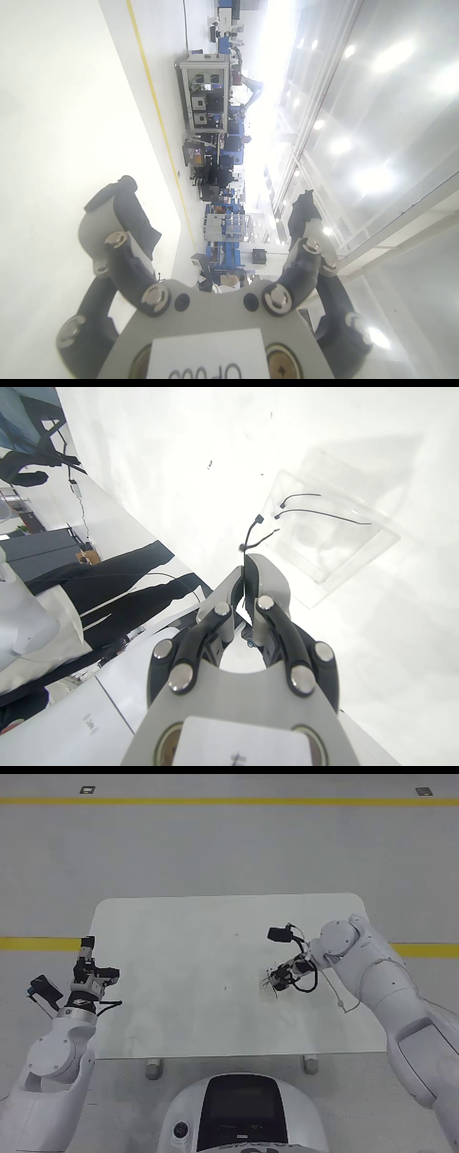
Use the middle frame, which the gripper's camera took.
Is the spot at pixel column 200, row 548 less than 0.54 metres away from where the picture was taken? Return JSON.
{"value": true}
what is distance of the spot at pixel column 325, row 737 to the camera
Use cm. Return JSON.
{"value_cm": 4.5}
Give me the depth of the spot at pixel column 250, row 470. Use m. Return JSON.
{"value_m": 0.173}
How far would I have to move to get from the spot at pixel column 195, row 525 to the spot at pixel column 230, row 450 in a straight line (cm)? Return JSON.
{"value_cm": 12.7}
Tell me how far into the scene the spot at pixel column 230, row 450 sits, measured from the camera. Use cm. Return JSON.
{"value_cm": 17.6}
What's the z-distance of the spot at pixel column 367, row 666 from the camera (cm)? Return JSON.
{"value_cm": 18.8}
